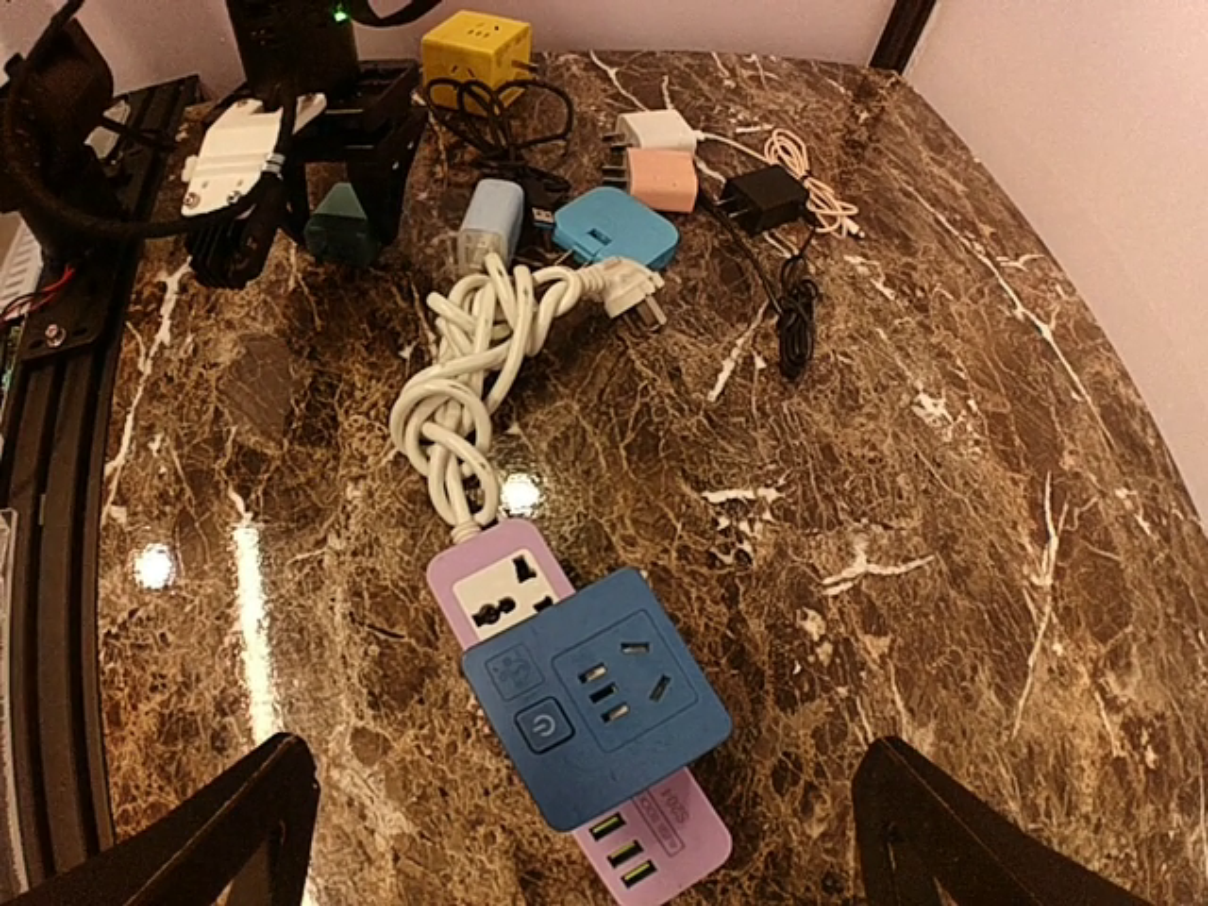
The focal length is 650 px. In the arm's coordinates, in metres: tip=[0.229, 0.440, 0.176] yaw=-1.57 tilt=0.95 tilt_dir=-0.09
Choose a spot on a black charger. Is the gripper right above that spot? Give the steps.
Black charger: pixel (769, 193)
Spot straight below the gripper: (555, 781)
Offset right in the picture ≈ 0.132 m
Offset up in the picture ≈ 0.329 m
Picture right, in the arm's axes = (cos(yaw), sin(yaw)) = (cos(-1.57), sin(-1.57)) = (0.001, -1.000)
Picture up, in the arm's axes = (-sin(yaw), cos(yaw)) = (1.000, 0.001)
Move = offset right × picture right + offset up × picture up = 0.132 × (0.001, -1.000) + 0.329 × (1.000, 0.001) = (0.329, -0.132) m
New position = tip + move = (0.229, 0.440) + (0.329, -0.132) = (0.558, 0.308) m
Length of the move = √(0.329² + (-0.132)²) = 0.354 m
Lined up (within 0.02 m)? 0.354 ≥ 0.02, so no
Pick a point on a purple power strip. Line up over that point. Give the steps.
Purple power strip: pixel (495, 576)
Spot straight below the gripper: (555, 781)
Offset right in the picture ≈ -0.020 m
Offset up in the picture ≈ 0.077 m
Picture right, in the arm's axes = (cos(yaw), sin(yaw)) = (cos(-1.57), sin(-1.57)) = (0.001, -1.000)
Picture up, in the arm's axes = (-sin(yaw), cos(yaw)) = (1.000, 0.001)
Move = offset right × picture right + offset up × picture up = -0.020 × (0.001, -1.000) + 0.077 × (1.000, 0.001) = (0.077, 0.020) m
New position = tip + move = (0.229, 0.440) + (0.077, 0.020) = (0.306, 0.460) m
Length of the move = √(0.077² + 0.020²) = 0.080 m
Already lined up (within 0.02 m)? 0.080 ≥ 0.02, so no
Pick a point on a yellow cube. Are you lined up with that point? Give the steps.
Yellow cube: pixel (476, 42)
Spot straight below the gripper: (555, 781)
Offset right in the picture ≈ -0.065 m
Offset up in the picture ≈ 0.429 m
Picture right, in the arm's axes = (cos(yaw), sin(yaw)) = (cos(-1.57), sin(-1.57)) = (0.001, -1.000)
Picture up, in the arm's axes = (-sin(yaw), cos(yaw)) = (1.000, 0.001)
Move = offset right × picture right + offset up × picture up = -0.065 × (0.001, -1.000) + 0.429 × (1.000, 0.001) = (0.429, 0.065) m
New position = tip + move = (0.229, 0.440) + (0.429, 0.065) = (0.658, 0.505) m
Length of the move = √(0.429² + 0.065²) = 0.434 m
Lined up (within 0.02 m)? 0.434 ≥ 0.02, so no
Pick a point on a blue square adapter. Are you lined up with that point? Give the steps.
Blue square adapter: pixel (595, 699)
Spot straight below the gripper: (555, 781)
Offset right in the picture ≈ 0.011 m
Offset up in the picture ≈ 0.024 m
Picture right, in the arm's axes = (cos(yaw), sin(yaw)) = (cos(-1.57), sin(-1.57)) = (0.001, -1.000)
Picture up, in the arm's axes = (-sin(yaw), cos(yaw)) = (1.000, 0.001)
Move = offset right × picture right + offset up × picture up = 0.011 × (0.001, -1.000) + 0.024 × (1.000, 0.001) = (0.024, -0.011) m
New position = tip + move = (0.229, 0.440) + (0.024, -0.011) = (0.253, 0.429) m
Length of the move = √(0.024² + (-0.011)²) = 0.026 m
Lined up (within 0.02 m)? 0.026 ≥ 0.02, so no
